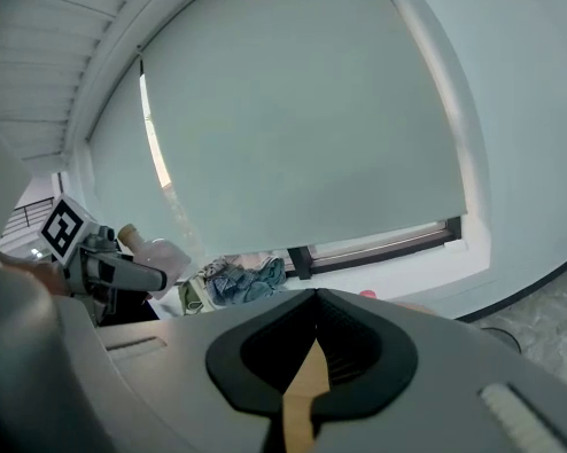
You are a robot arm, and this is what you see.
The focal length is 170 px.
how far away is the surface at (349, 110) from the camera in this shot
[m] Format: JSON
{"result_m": 0.580}

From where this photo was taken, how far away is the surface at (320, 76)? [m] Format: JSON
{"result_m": 0.571}

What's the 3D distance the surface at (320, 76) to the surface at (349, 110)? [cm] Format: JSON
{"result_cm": 20.8}

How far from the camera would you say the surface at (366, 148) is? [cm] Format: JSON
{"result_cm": 60.8}

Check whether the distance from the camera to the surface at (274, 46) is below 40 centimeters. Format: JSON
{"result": false}

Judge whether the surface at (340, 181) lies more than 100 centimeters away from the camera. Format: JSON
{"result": false}

